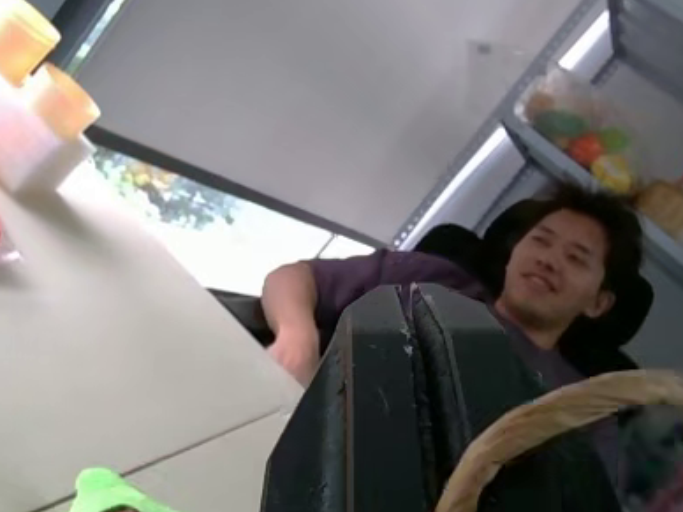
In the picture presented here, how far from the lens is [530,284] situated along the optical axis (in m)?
0.986

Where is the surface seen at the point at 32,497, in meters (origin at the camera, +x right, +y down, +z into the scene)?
(-0.149, 0.116, 0.328)

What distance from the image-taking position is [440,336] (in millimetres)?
76

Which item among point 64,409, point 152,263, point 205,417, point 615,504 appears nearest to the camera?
point 615,504

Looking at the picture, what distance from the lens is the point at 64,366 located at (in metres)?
0.432

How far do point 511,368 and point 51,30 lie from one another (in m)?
0.624

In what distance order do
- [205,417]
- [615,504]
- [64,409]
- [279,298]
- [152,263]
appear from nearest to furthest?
1. [615,504]
2. [64,409]
3. [205,417]
4. [152,263]
5. [279,298]

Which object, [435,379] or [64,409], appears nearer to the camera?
[435,379]

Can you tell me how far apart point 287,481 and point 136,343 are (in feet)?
1.571

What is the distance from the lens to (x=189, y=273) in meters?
0.712

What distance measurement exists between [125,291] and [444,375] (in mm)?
543

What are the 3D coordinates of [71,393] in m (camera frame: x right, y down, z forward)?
(-0.164, 0.083, 0.417)

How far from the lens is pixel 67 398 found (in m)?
0.411

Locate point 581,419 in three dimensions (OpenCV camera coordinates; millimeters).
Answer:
(21, 14, 61)

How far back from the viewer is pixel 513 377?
0.229ft

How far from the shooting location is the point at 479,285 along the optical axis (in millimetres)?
1020

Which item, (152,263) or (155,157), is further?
(155,157)

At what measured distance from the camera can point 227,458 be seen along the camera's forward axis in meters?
0.481

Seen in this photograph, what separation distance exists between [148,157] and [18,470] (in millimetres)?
832

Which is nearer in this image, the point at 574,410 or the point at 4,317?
the point at 574,410

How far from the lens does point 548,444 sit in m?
0.063

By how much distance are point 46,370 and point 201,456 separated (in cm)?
11.6

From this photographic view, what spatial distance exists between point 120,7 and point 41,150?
440 mm
